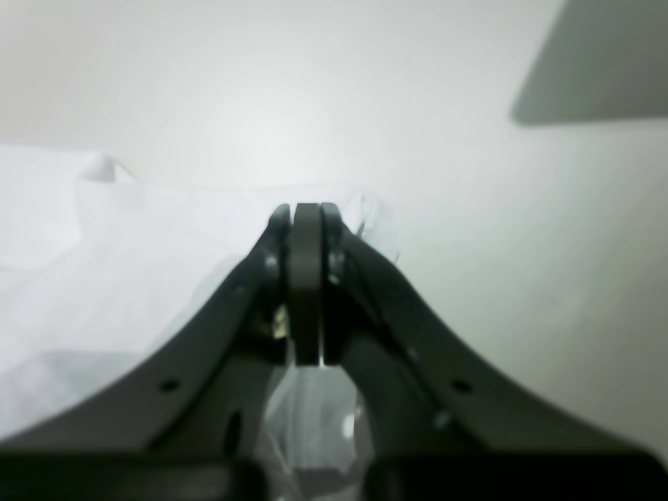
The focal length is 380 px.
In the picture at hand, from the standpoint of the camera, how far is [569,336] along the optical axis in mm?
186

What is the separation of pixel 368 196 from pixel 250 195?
0.06m

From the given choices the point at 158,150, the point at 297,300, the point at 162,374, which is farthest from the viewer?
the point at 158,150

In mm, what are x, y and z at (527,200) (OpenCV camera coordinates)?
(95, -24, 185)

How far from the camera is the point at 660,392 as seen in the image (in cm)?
18.9

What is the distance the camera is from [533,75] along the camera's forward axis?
18.5cm

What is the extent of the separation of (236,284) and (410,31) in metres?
0.16

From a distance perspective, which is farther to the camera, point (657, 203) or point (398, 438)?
point (657, 203)

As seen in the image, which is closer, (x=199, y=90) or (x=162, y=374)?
(x=162, y=374)

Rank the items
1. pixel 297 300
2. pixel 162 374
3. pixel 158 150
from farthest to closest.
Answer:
pixel 158 150 → pixel 297 300 → pixel 162 374

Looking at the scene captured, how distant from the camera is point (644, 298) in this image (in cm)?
18.8

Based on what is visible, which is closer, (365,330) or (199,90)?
(365,330)

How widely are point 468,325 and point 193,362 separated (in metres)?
0.15

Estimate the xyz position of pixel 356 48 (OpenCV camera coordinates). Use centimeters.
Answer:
(1.1, -9.7, 18.2)

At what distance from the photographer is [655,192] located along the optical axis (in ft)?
0.62

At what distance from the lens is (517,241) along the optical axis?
7.28 inches

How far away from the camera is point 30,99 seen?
6.98 inches

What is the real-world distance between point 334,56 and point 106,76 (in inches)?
4.23

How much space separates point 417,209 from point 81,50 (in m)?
0.17

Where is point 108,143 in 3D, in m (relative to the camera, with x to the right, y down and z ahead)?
(-0.105, -0.050, 0.178)

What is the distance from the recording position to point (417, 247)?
183 millimetres

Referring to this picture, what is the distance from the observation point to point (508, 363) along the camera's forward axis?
0.18 metres

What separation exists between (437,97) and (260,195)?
97mm
